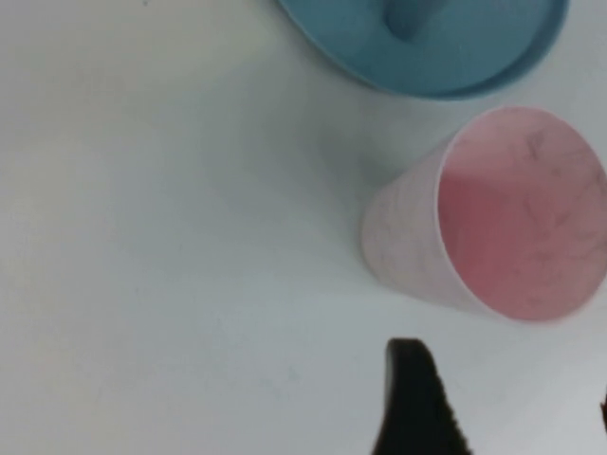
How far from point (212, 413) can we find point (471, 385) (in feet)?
0.389

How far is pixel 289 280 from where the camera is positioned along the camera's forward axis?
0.251m

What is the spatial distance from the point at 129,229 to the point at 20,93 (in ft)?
0.226

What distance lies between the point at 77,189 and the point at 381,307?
0.456 ft

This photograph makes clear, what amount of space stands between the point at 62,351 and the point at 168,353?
39mm

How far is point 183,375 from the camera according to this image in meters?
0.232

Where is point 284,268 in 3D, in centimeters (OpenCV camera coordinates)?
(-0.9, 1.6, 25.1)

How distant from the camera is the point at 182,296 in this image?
23.7cm

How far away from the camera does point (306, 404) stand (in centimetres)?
24.4

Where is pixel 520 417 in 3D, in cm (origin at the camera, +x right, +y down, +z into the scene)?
(10.0, 8.6, 27.1)

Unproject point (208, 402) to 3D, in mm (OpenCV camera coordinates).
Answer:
(-39, 68, 233)

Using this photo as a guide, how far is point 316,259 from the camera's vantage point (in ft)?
0.840

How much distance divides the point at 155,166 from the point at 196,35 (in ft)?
0.209

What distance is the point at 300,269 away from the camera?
25.3 cm

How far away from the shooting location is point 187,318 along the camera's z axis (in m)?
0.236

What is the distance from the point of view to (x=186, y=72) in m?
0.254

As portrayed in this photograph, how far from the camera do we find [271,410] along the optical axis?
24.0 centimetres
